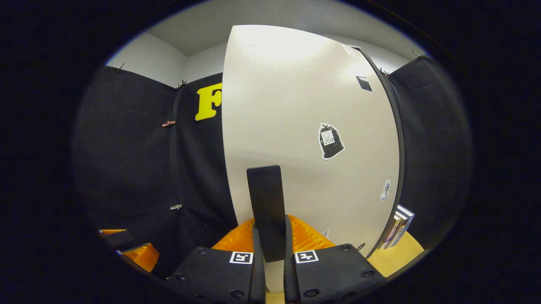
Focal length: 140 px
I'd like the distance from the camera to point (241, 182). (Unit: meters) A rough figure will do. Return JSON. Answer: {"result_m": 0.16}
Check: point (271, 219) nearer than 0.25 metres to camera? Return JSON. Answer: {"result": true}
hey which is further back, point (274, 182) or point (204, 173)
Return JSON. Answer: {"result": "point (204, 173)"}
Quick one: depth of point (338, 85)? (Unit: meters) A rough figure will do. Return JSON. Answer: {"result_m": 0.17}
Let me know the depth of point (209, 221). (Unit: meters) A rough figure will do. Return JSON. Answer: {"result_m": 0.77}
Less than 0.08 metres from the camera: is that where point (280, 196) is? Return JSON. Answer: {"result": false}
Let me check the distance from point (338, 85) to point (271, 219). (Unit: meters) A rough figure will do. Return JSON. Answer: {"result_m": 0.24}
